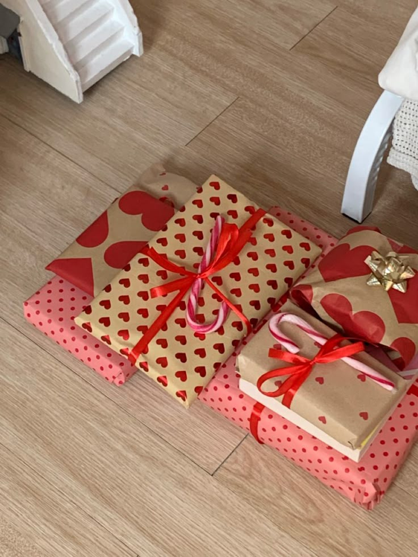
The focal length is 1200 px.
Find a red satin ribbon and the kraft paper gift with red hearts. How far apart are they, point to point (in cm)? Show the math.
Red satin ribbon: at (183, 284), depth ≈ 130.6 cm
Kraft paper gift with red hearts: at (231, 281), depth ≈ 131.8 cm
Difference in the image plane ≈ 5.2 cm
Depth difference = 131.8 - 130.6 = 1.2 cm
Total distance = √(difference in the image plane² + depth difference²) = √(5.2² + 1.2²) = 5.3 cm
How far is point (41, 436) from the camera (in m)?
1.33
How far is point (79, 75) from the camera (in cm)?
157.6
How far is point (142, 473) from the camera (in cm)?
130.2
